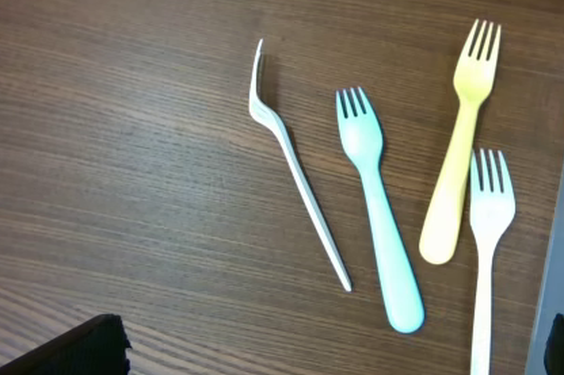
If the blue fork @ column 357, row 118 and the yellow fork @ column 477, row 62 swapped places, would the blue fork @ column 357, row 118 end up farther right in the picture?
yes

If the gripper moved sideways into the thin white fork @ column 492, row 198, which side of the gripper, right or left, would trail behind the contact, as the camera sees it?
left

If the thin white fork @ column 492, row 198 is tapped gently on its right side as the camera sees it, so it shifts a bit, are the blue fork @ column 357, row 118 and the thin white fork @ column 492, row 198 further apart or closer together afterwards?
closer together

